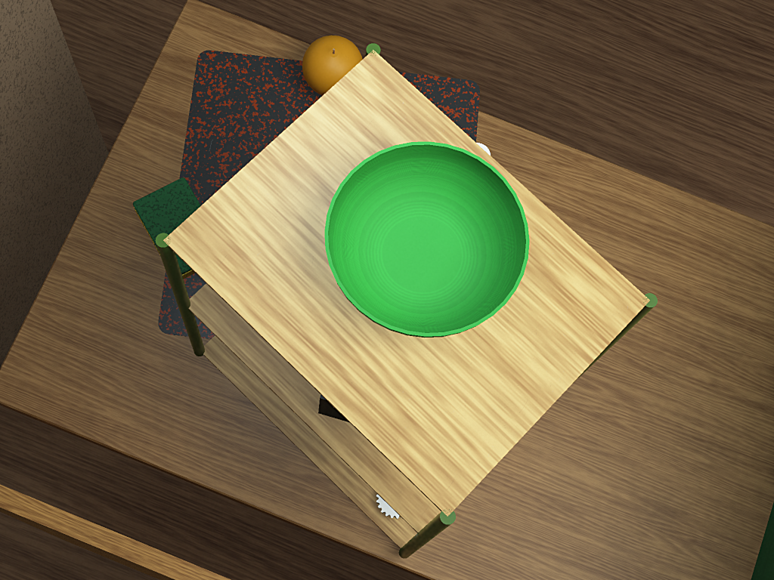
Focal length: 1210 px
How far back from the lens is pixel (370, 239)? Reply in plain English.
That's 1.07 m.
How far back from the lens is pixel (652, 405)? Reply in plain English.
That's 1.48 m.
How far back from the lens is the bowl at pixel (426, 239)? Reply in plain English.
That's 1.07 m.
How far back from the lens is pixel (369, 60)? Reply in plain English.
That's 1.12 m.
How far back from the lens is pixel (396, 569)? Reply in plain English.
That's 2.20 m.
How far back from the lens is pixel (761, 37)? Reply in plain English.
That's 2.56 m.
